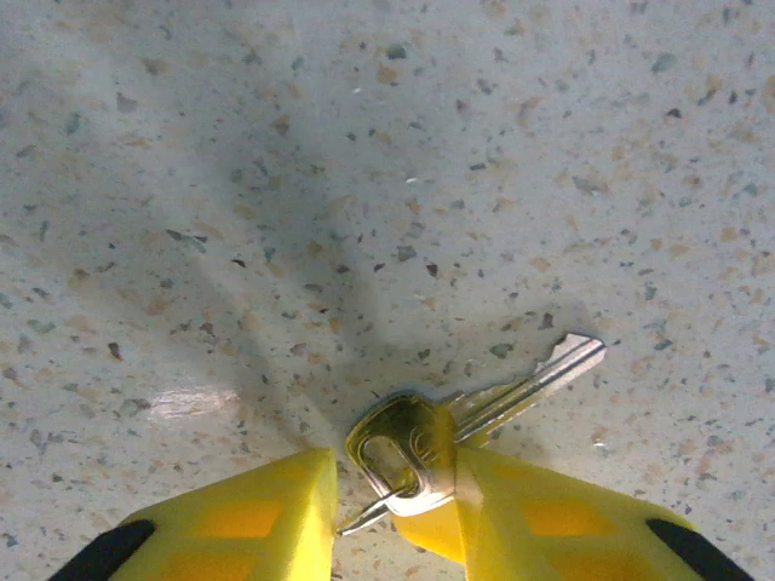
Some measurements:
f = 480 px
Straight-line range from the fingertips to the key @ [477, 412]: 2.0 cm.
